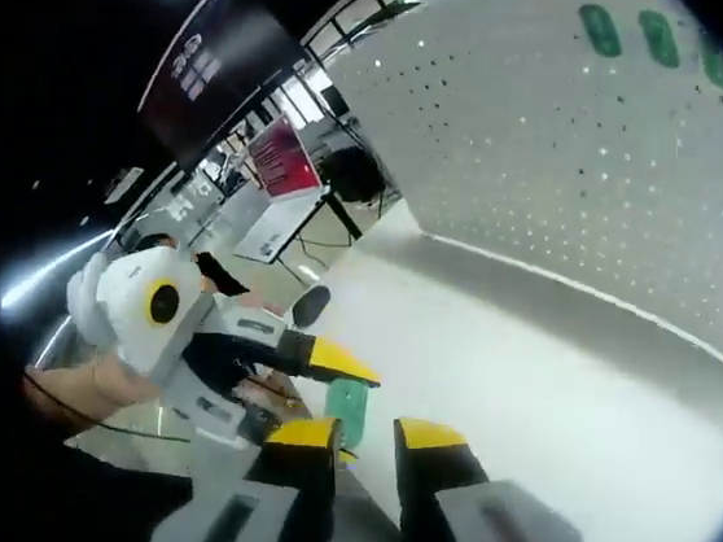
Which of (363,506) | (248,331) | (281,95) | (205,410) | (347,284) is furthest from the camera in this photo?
(281,95)

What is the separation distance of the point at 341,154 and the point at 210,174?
3.283m

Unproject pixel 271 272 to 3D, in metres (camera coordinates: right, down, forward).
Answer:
(-0.882, 0.012, 2.593)

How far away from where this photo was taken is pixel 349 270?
1.960 ft

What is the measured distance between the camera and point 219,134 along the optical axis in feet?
2.054

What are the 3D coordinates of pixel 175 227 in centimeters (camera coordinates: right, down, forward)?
(-377.4, -95.0, 461.0)

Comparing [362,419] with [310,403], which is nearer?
[362,419]

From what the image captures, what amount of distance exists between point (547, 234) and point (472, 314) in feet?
0.504

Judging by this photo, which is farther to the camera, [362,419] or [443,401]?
[443,401]

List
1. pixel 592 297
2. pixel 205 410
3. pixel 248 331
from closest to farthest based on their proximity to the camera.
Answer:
1. pixel 205 410
2. pixel 248 331
3. pixel 592 297

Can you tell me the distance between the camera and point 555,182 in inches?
8.73

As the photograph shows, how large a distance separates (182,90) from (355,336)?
78.7cm

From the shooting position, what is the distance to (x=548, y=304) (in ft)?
0.991

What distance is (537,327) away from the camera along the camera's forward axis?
29.2cm

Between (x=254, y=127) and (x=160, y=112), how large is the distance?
10.677ft

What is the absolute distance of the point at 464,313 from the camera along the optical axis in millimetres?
369

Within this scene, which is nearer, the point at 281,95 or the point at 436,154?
the point at 436,154

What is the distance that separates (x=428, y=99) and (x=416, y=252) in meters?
0.303

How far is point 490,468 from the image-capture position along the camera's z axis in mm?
207

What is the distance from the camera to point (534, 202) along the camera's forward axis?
266mm

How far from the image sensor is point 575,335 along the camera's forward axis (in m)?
0.252

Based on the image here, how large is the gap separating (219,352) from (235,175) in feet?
15.445

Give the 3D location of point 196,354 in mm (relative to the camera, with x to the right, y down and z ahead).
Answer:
(-109, 53, 150)
